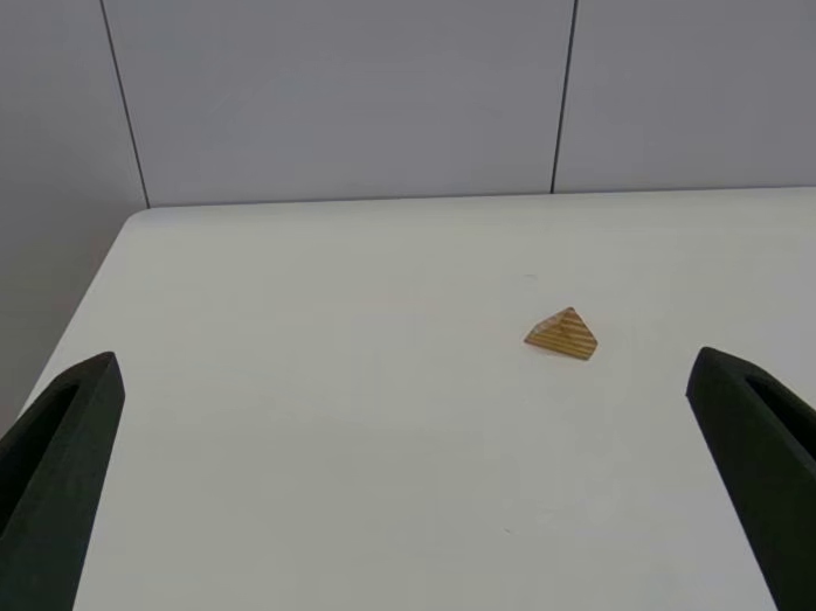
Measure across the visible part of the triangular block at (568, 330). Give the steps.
Actual size ≈ 4.0 cm
Edge pixels: (540, 322), (595, 338)
Size in the image = √((595 − 540)² + (338 − 322)²) = 57 px
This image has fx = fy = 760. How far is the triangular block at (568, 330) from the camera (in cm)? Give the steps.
Depth = focal length × actual size / size in the image = 760 × 4.0 / 57 = 53.3 cm
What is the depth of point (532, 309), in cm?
57.8
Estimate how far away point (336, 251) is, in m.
0.652
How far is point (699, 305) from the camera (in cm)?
57.7
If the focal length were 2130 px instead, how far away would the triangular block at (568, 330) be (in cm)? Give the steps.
Depth = focal length × actual size / size in the image = 2130 × 4.0 / 57 = 149.5 cm
